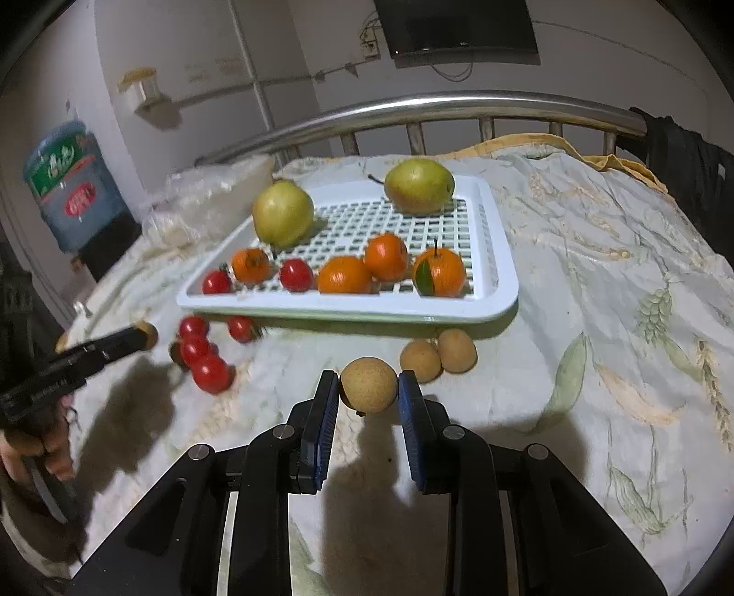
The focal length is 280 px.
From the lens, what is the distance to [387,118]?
448 millimetres

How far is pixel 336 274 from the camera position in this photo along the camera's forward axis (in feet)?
0.659

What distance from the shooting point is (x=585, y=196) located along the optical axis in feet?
0.903

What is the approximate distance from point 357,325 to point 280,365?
65mm

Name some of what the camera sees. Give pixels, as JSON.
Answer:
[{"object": "water jug", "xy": [69, 184]}]

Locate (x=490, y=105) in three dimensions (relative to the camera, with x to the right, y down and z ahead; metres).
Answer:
(0.225, -0.361, 0.373)

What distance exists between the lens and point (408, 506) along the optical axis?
0.113 meters

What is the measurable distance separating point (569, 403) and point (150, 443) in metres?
0.302

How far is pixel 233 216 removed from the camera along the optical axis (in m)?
0.365

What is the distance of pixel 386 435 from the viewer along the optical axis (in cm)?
14.5

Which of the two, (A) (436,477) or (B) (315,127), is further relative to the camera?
(B) (315,127)

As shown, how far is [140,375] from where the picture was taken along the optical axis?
221mm

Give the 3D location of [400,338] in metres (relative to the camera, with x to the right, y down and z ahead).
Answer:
(0.025, 0.022, 0.195)

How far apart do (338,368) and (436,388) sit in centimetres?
6.6

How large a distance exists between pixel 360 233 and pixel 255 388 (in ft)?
0.654

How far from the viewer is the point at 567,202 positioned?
274mm

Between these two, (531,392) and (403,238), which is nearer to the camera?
(531,392)

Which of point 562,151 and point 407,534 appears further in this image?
point 562,151
